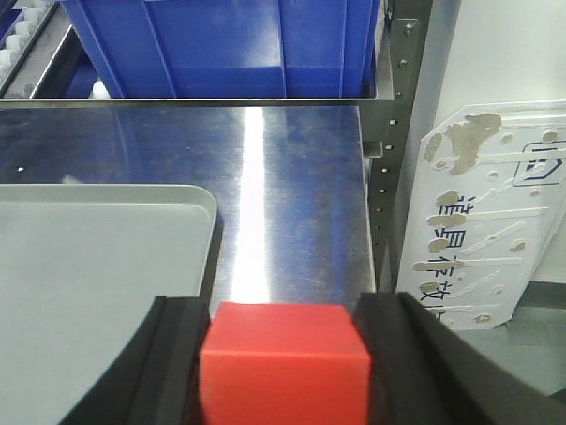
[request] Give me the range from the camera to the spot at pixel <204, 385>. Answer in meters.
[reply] 0.085 m
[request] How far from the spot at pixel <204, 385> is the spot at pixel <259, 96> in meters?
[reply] 0.479 m
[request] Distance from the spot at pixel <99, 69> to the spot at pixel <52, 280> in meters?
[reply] 0.266 m
